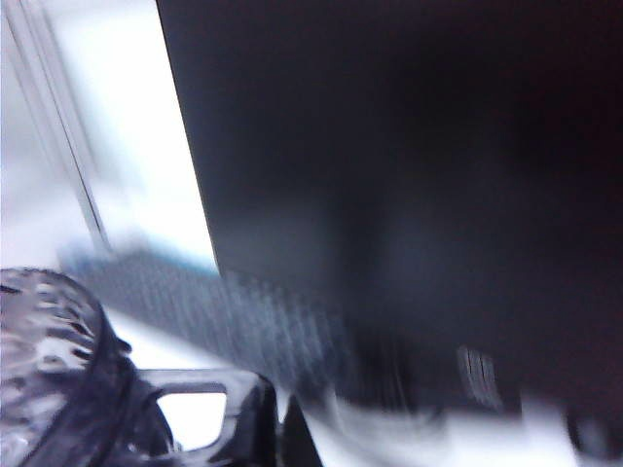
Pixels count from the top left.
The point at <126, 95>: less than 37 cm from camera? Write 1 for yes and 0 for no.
0

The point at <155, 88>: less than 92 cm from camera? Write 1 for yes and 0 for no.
1

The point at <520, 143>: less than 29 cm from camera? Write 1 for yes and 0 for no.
1

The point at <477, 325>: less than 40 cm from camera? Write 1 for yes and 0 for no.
1

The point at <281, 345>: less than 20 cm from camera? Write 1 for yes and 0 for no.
0

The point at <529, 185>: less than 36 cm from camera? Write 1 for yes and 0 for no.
1

